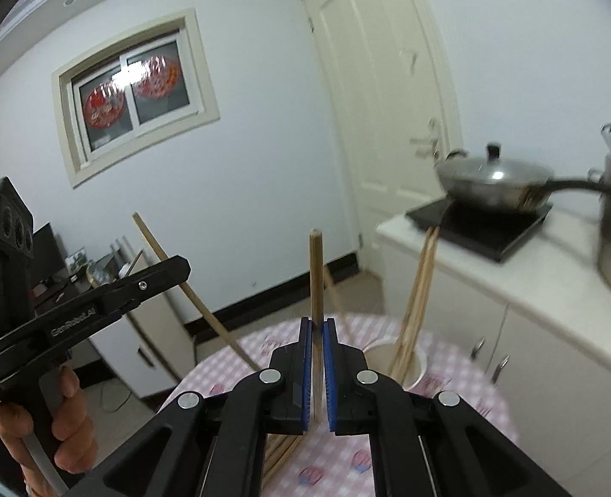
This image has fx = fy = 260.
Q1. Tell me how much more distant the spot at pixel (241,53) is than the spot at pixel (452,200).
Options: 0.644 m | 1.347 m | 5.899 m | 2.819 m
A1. 0.644 m

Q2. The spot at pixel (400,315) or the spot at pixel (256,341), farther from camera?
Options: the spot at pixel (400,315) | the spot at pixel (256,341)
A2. the spot at pixel (400,315)

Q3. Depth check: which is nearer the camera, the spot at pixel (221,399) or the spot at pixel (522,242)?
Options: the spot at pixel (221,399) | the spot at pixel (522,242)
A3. the spot at pixel (221,399)

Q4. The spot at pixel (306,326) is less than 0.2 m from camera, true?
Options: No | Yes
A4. Yes

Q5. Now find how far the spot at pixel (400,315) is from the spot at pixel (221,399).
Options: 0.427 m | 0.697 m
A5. 0.697 m

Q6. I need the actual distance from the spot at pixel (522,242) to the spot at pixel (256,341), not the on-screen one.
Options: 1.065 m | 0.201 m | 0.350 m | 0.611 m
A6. 0.611 m

